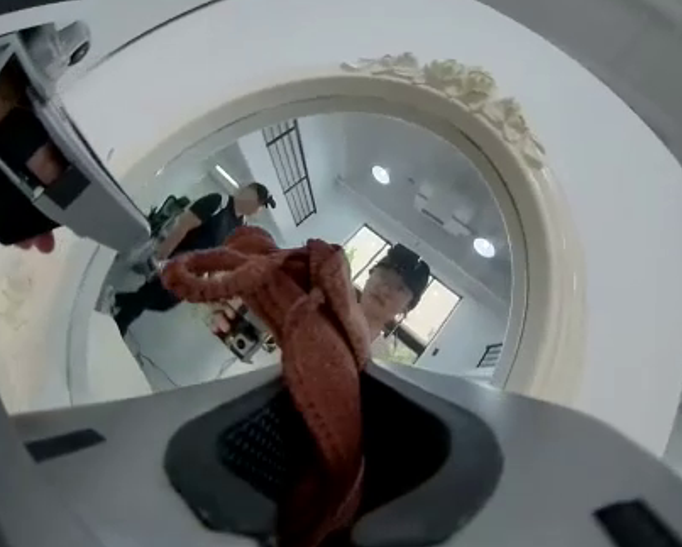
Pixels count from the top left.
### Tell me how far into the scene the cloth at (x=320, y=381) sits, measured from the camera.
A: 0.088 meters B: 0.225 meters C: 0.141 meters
A: 0.088 meters

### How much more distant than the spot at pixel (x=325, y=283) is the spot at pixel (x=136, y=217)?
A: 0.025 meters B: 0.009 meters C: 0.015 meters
A: 0.025 meters

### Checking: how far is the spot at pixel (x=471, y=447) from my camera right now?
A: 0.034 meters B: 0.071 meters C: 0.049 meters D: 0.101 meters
C: 0.049 meters

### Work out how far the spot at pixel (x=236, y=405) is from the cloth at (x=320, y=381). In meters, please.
0.029 meters

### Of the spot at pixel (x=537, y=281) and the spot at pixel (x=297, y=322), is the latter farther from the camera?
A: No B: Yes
A: No

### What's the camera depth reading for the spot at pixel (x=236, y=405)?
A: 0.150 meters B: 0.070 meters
B: 0.070 meters

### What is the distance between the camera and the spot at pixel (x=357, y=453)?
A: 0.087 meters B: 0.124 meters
A: 0.087 meters

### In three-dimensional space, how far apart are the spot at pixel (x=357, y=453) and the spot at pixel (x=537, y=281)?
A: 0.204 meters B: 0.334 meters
A: 0.204 meters

